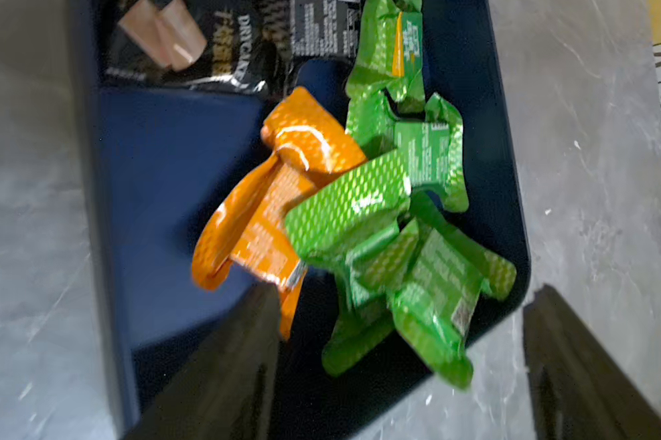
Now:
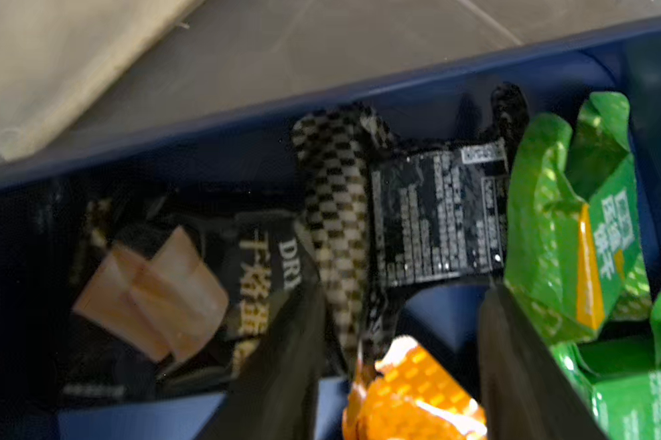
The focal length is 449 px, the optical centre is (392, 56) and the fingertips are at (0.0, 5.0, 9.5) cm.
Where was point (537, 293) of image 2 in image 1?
[373, 64]
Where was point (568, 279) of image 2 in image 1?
[389, 53]
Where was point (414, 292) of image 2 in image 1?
[308, 59]
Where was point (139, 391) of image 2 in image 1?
[153, 80]
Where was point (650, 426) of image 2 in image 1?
[420, 149]
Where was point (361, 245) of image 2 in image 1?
[285, 27]
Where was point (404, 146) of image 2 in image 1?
out of view
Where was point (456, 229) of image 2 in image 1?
[332, 32]
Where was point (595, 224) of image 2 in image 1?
[402, 29]
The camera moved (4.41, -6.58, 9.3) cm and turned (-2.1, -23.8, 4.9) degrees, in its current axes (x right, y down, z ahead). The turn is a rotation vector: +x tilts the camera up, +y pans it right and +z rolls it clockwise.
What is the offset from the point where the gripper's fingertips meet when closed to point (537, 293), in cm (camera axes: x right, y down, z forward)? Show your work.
Match in image 1: (373, 64)
Lens distortion: small
Without the rotation = (373, 64) rotated by (2.1, 23.8, -4.9) degrees = (568, 41)
Shift in y = 41 − 293 = -252 px
Pixels from centre = 41 − 56 = -15 px
Depth = (focal length × move down − pixels from centre × move ahead) / shift = (449 × (-6.58) − (-15) × 9.3) / (-252) = (-2954.42 − (-139.5)) / (-252) = -2814.92 / (-252) = 11.2 cm
Right of the camera ≈ 3.6 cm
Down from the camera ≈ 5.5 cm
From the fingertips = (right, down, depth) − fingertips = (3.6, 5.5, 11.2) − (0.0, 5.0, 9.5) = (3.6, 0.5, 1.7) cm
Is that point where the fingertips would close? maybe
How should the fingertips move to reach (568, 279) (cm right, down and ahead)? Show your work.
Match in image 1: (389, 53)
Lens distortion: small
Without the rotation = (389, 53) rotated by (2.1, 23.8, -4.9) degrees = (585, 27)
Shift in y = 27 − 279 = -252 px
Pixels from centre = 27 − 56 = -29 px
Depth = (focal length × move down − pixels from centre × move ahead) / shift = (449 × (-6.58) − (-29) × 9.3) / (-252) = (-2954.42 − (-269.7)) / (-252) = -2684.72 / (-252) = 10.7 cm
Right of the camera ≈ 4.2 cm
Down from the camera ≈ 4.9 cm
From the fingertips = (right, down, depth) − fingertips = (4.2, 4.9, 10.7) − (0.0, 5.0, 9.5) = (4.2, -0.1, 1.2) cm
Is that point where the fingertips would close? maybe
